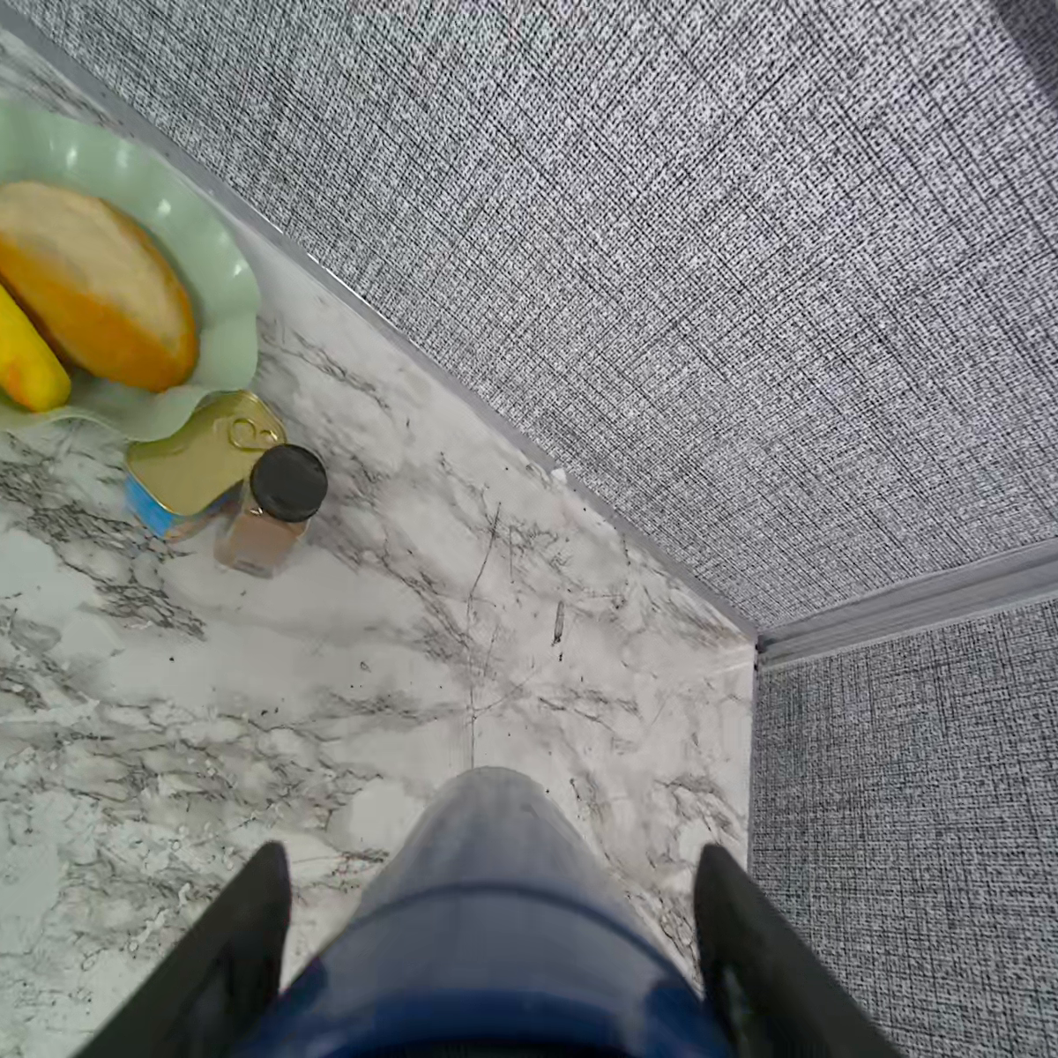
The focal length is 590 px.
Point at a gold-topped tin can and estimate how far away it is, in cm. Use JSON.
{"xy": [201, 458], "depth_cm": 37.6}
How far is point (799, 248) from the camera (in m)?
0.455
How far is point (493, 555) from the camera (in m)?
0.530
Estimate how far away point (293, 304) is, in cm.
49.6
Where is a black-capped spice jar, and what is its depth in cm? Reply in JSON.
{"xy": [275, 513], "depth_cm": 34.0}
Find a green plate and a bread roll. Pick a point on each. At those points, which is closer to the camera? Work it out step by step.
Green plate: at (201, 239), depth ≈ 42.9 cm
Bread roll: at (80, 285), depth ≈ 35.5 cm
Comparison: 35.5 < 42.9
Closer: bread roll
